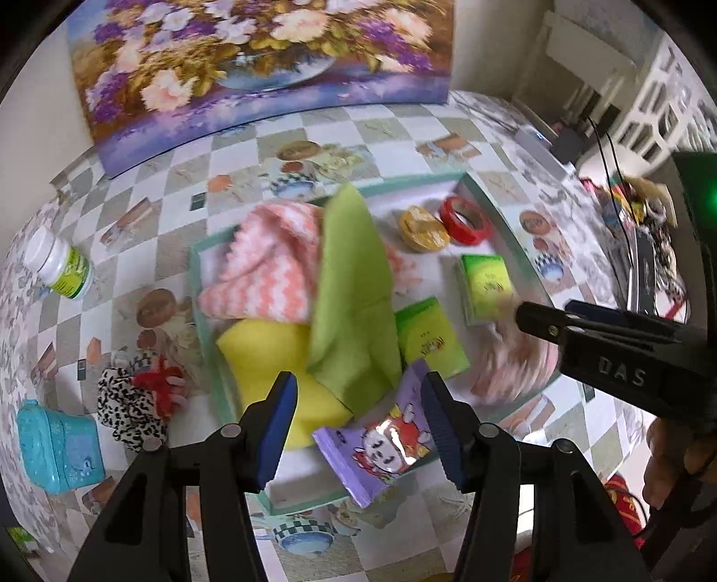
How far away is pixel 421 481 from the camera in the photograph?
0.179 m

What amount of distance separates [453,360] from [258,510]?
199 mm

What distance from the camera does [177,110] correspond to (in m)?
0.271

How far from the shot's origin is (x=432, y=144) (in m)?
0.329

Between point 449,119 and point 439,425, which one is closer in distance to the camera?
point 439,425

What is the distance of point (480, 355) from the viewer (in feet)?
0.721

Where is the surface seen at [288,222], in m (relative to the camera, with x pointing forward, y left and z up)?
(0.174, 0.045, 0.045)

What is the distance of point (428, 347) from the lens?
19.5 centimetres

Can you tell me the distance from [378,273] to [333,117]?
0.287 metres

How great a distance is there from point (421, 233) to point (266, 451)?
213 mm

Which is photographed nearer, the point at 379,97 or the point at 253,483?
the point at 253,483

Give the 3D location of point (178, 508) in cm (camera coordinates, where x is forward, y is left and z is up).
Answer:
(4.6, 5.0, -5.9)

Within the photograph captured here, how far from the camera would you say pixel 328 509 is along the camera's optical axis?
6.48 inches

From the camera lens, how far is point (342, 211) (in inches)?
7.14

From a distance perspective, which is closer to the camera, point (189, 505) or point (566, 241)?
point (189, 505)

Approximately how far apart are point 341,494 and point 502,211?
0.334 metres

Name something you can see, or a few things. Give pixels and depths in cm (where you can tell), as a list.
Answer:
- yellow sponge (263, 344): 17.5 cm
- white bottle (61, 263)
- spotted scrunchie (128, 412)
- pink zigzag towel (268, 268): 18.5 cm
- shallow teal-rimmed tray (196, 286): 20.2 cm
- green cloth (353, 290): 18.0 cm

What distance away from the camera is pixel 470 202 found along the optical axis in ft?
0.880
